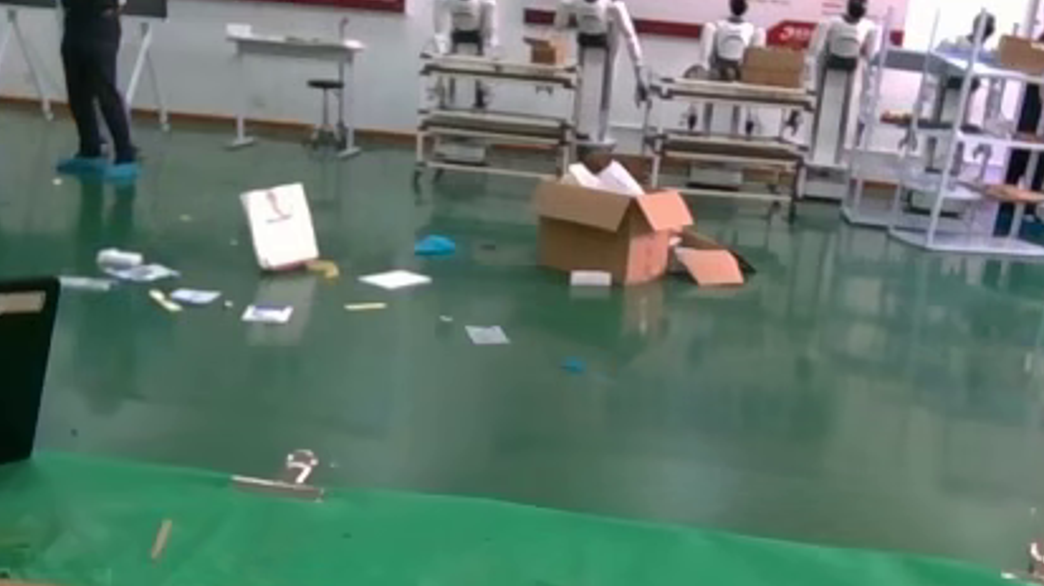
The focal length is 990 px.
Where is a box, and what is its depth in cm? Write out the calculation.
Location: (590, 231)
Edge pixels: (540, 229), (668, 239)
Size in the image = √((668 - 540)² + (239 - 229)²) = 128 px
Physical size ≈ 56.5 cm
Distance from the camera = focal length × physical size / size in the image = 990 × 56.5 / 128 = 437.0 cm
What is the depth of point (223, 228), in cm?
456.4
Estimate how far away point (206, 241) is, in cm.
437.4
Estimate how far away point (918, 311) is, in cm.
416.5
